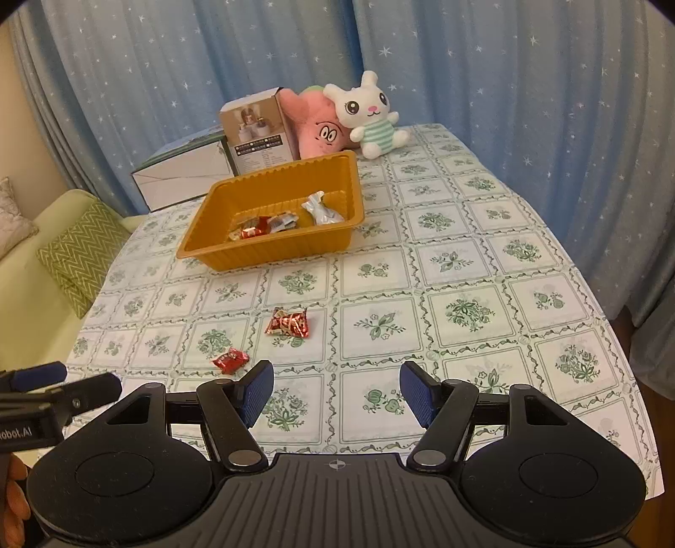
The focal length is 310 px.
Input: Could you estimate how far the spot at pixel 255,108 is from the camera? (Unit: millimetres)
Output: 564 mm.
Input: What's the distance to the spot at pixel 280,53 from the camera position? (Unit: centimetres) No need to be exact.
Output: 70 cm.
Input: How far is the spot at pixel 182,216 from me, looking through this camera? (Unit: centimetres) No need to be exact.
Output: 64 cm.
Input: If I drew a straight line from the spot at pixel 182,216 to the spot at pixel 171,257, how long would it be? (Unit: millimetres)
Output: 157 mm.
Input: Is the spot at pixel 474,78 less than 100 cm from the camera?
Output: Yes.
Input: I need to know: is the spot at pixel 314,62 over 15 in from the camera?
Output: Yes.
